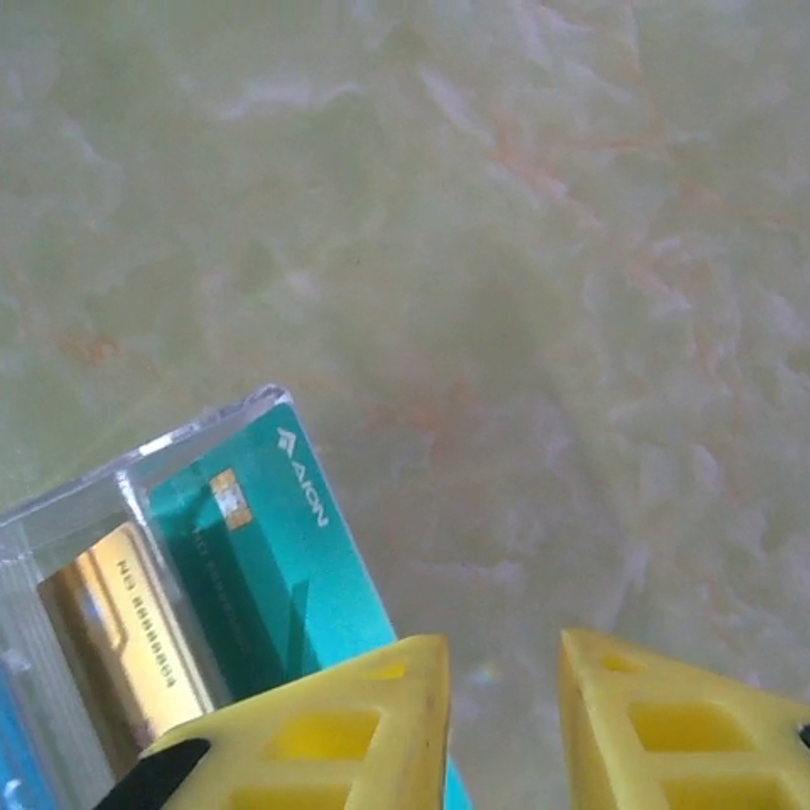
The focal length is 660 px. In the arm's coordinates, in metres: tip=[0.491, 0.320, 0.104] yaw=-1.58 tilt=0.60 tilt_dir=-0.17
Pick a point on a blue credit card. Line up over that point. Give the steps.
Blue credit card: pixel (5, 758)
Spot straight below the gripper: (469, 590)
Offset right in the image: about -0.097 m
Offset up in the image: about -0.026 m
Image right, in the arm's axes = (cos(yaw), sin(yaw)) = (cos(-1.58), sin(-1.58)) = (-0.009, -1.000)
Image up, in the arm's axes = (-sin(yaw), cos(yaw)) = (1.000, -0.009)
Move = offset right * image right + offset up * image up = -0.097 * (-0.009, -1.000) + (-0.026) * (1.000, -0.009) = (-0.025, 0.097) m
New position = tip + move = (0.491, 0.320) + (-0.025, 0.097) = (0.466, 0.417) m
Length of the move = sqrt((-0.025)^2 + 0.097^2) = 0.100 m
Lined up already (within 0.02 m)? 0.100 >= 0.02, so no
